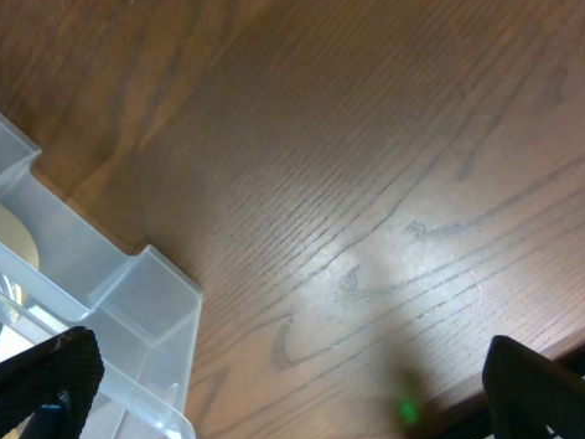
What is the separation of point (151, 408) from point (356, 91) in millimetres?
227

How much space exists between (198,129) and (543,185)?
25.0 centimetres

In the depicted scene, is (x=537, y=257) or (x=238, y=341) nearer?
(x=537, y=257)

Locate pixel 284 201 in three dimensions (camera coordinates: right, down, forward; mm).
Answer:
(-6, -13, 301)

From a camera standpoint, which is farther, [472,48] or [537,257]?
[537,257]

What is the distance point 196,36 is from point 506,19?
0.192m

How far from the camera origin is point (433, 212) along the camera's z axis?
30.2 cm

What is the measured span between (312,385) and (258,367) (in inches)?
2.18

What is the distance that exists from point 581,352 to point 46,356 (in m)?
0.424

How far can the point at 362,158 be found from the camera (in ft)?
0.935

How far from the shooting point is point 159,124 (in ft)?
0.911

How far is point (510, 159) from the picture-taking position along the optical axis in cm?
28.3

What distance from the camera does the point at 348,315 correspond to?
1.135 feet

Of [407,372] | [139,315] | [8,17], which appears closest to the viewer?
[8,17]

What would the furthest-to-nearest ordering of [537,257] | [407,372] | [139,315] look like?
[407,372] > [139,315] > [537,257]

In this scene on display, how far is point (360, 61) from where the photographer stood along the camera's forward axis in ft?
0.843

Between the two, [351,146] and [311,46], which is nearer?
[311,46]

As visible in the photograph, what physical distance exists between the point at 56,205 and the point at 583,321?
442mm

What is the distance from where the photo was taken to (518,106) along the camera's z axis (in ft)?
0.877

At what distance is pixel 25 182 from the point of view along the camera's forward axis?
0.295 metres

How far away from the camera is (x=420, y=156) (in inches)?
11.17

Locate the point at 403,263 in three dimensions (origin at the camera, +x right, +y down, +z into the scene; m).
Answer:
(0.088, 0.035, 0.322)

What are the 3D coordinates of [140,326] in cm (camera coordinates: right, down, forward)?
(-13.4, 9.4, 35.1)
